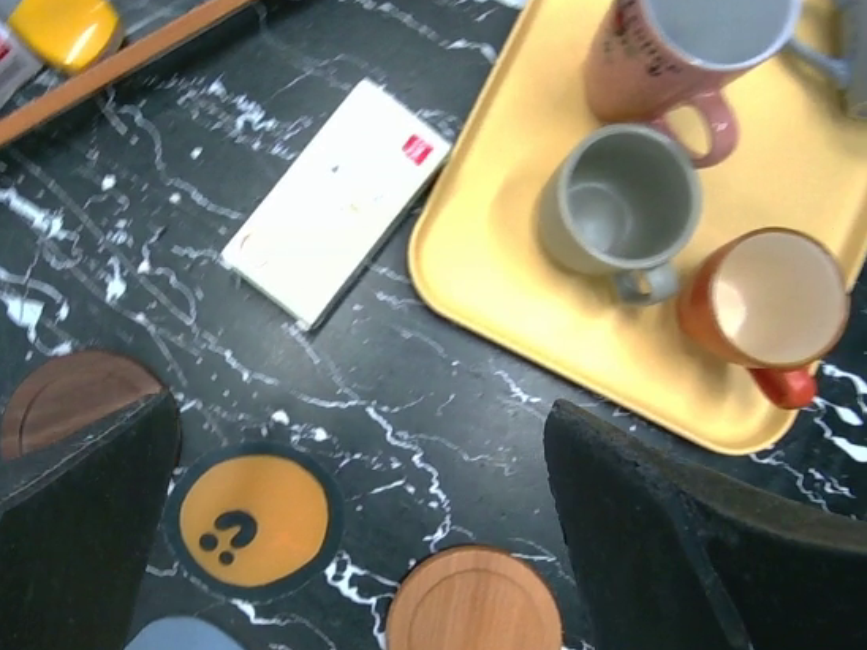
### Must the orange-brown cup at 764,302 go left or right to be in the horizontal centre of the picture?
left

### Given a maximum fingertip travel of 510 mm, is the small orange coaster at 473,622 out of reach of the gripper?
no

### As seen in the frame, should the orange-brown cup at 764,302 be carried up or down to reach the small orange coaster at 473,622?
down

### Is the gripper's fingertip position past the orange-brown cup at 764,302 after moving 69 mm forward?
no

